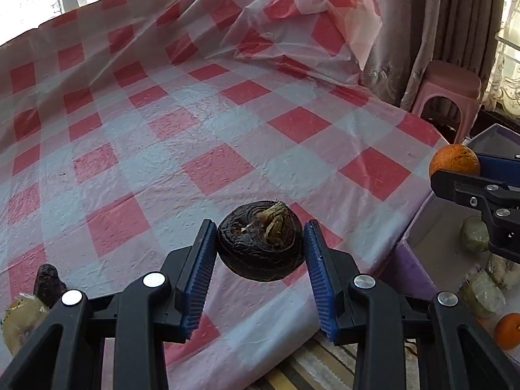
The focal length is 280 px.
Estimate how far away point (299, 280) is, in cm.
18.1
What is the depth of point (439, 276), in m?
0.266
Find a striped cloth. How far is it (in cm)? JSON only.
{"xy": [309, 383], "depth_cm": 12.6}
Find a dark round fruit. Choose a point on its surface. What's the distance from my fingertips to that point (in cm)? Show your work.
Where the fingertips would meet: pixel (261, 232), depth ≈ 13.1 cm
Dark round fruit: pixel (246, 252), depth ≈ 11.0 cm
Ahead = object depth − fingertip depth = 11.0 − 13.1 = -2.1 cm
Right of the fingertips ≈ -0.6 cm
Down from the fingertips ≈ 0.3 cm
Total distance = √(ahead² + right² + down²) = √((-2.1)² + (-0.6)² + 0.3²) = 2.2 cm
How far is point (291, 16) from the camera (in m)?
0.377
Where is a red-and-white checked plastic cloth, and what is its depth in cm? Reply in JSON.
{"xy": [87, 145], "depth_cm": 32.2}
